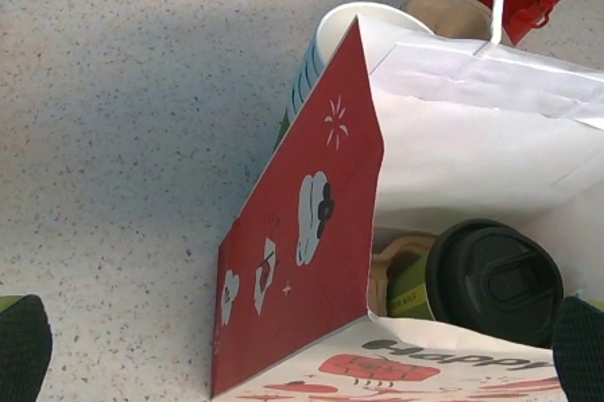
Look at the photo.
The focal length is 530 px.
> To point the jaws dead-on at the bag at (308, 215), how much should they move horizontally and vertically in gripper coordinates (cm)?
right: 0.2 centimeters, down: 5.2 centimeters
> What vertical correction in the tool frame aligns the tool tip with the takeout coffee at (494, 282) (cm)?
down: 14.7 centimeters
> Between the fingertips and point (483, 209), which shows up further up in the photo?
point (483, 209)
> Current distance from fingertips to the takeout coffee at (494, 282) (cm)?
25.2 centimeters
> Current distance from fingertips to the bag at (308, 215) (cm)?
11.8 centimeters
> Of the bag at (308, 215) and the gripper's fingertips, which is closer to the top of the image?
the bag at (308, 215)
